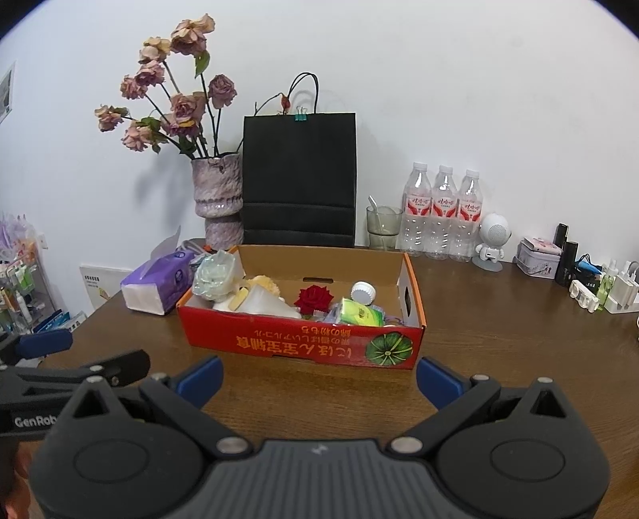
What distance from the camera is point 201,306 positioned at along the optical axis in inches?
16.89

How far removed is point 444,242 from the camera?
668 millimetres

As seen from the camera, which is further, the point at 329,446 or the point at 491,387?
the point at 491,387

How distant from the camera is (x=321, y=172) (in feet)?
1.93

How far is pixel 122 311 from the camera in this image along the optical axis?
0.49 m

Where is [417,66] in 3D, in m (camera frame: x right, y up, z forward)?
(0.223, 0.512, 0.517)

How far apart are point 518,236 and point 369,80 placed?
548 millimetres

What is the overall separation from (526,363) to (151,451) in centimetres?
47.4

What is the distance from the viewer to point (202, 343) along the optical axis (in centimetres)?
40.4

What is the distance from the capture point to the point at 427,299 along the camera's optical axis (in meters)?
0.53

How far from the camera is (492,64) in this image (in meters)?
0.46

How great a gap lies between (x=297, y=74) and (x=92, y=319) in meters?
0.71

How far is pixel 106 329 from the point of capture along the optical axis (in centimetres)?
43.6

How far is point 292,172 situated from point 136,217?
0.64 m

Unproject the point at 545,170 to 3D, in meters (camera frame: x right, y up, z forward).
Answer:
(0.575, 0.301, 0.554)

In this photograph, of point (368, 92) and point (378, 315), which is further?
point (368, 92)
